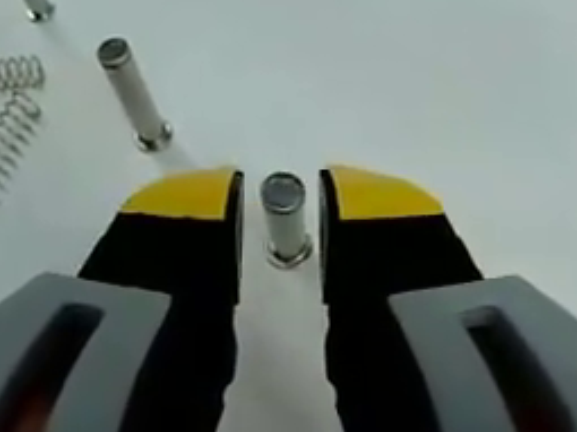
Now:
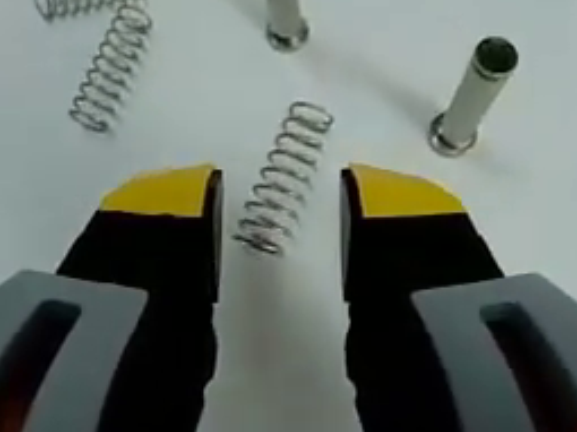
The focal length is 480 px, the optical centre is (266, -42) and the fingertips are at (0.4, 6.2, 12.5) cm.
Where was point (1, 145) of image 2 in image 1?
out of view
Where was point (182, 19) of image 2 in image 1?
[71, 109]
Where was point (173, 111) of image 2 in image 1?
[52, 189]
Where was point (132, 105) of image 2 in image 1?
[16, 179]
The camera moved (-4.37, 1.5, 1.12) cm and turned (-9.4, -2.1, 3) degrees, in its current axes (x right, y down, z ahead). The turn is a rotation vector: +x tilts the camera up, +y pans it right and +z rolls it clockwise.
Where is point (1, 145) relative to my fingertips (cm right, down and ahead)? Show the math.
Same point in image 1: out of view, so can't triangulate
Depth: about 16.1 cm
Right of the camera: about -10.7 cm
Down from the camera: about 7.6 cm
Offset = (right, down, depth) - fingertips = (-10.7, 7.6, 16.1) - (0.4, 6.2, 12.5) = (-11.1, 1.4, 3.6) cm
If I closed now, would that point be between the fingertips? no
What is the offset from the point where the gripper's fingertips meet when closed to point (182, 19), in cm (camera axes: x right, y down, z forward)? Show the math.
Same point in image 1: (71, 109)
Lens distortion: too large to triangulate
Depth: about 19.5 cm
Right of the camera = (x - centre x) * depth / focal length = (182 - 266) * 19.5 / 480 = -3.4 cm
Down from the camera = (y - centre y) * depth / focal length = (19 - (-42)) * 19.5 / 480 = 2.5 cm
Offset = (right, down, depth) - fingertips = (-3.4, 2.5, 19.5) - (0.4, 6.2, 12.5) = (-3.8, -3.7, 7.0) cm
If I closed now, would that point be between the fingertips? no
